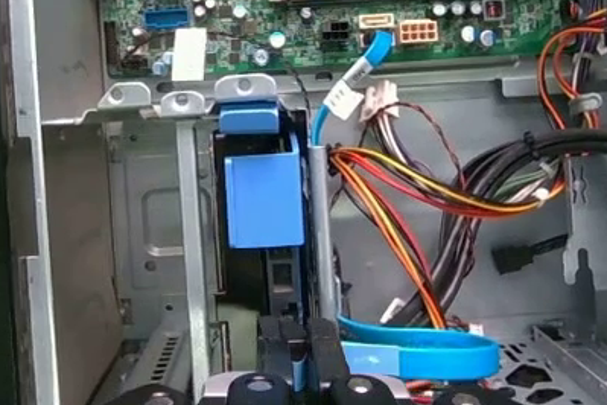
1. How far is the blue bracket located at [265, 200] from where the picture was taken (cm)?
Roughly 16.9cm from the viewpoint.
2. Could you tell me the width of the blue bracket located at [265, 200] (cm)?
I'd put it at 2.1cm.
